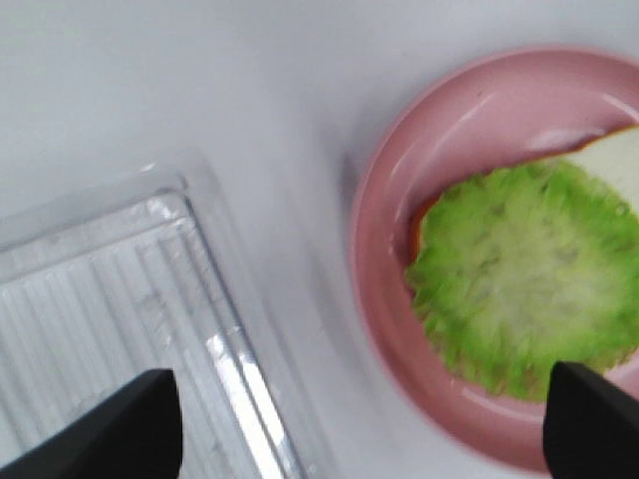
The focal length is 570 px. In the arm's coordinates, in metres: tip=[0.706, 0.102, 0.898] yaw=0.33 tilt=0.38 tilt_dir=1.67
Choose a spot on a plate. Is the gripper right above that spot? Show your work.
Plate: at (512, 108)
Going straight down, the gripper lands at: (323, 320)
Gap right in the picture ≈ 0.093 m
Gap up in the picture ≈ 0.109 m
Picture right, in the arm's axes = (cos(yaw), sin(yaw)) = (cos(0.33), sin(0.33)) = (0.946, 0.324)
Picture up, in the arm's axes = (-sin(yaw), cos(yaw)) = (-0.324, 0.946)
Move = gap right × picture right + gap up × picture up = 0.093 × (0.946, 0.324) + 0.109 × (-0.324, 0.946) = (0.053, 0.133) m
New position = tip + move = (0.706, 0.102) + (0.053, 0.133) = (0.759, 0.235) m
Length of the move = √(0.053² + 0.133²) = 0.143 m
Lined up (within 0.02 m)? 0.143 ≥ 0.02, so no
